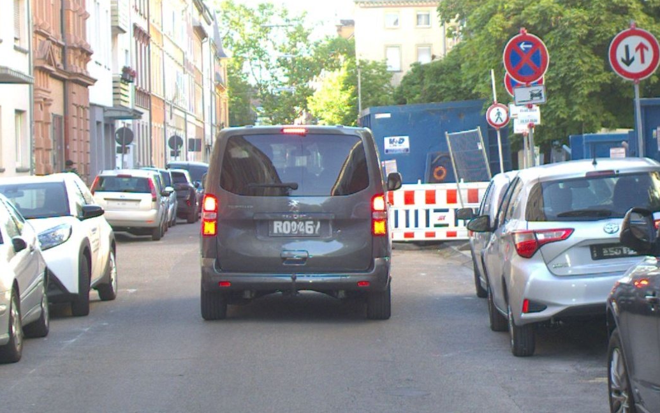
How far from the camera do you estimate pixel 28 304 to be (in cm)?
1738

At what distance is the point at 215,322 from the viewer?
68.9ft

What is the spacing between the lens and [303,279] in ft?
66.7

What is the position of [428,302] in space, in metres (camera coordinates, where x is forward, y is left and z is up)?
(23.85, -1.07, -1.05)

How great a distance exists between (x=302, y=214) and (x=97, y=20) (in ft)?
145

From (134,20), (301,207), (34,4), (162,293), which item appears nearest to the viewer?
(301,207)

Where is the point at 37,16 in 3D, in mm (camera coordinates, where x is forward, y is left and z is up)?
(53739, 7178, 4628)

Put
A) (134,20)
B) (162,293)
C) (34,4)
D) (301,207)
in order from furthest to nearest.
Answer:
(134,20), (34,4), (162,293), (301,207)

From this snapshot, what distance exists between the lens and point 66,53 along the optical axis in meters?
55.3

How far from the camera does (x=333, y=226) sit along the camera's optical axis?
66.6ft

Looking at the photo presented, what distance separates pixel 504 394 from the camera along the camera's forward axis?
48.3ft

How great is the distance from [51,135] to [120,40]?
19.8 meters

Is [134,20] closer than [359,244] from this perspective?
No

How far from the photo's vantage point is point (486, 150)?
1579 inches

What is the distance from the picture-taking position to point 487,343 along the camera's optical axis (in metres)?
19.0

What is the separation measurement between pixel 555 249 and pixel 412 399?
9.97 feet

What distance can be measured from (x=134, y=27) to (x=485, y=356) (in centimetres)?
6241

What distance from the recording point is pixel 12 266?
17615 mm

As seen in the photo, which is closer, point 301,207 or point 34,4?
point 301,207

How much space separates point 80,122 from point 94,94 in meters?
1.00

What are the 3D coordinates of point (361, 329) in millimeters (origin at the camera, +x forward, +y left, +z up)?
(20050, -289, -1117)

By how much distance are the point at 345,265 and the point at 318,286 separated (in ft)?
1.13

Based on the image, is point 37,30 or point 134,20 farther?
point 134,20
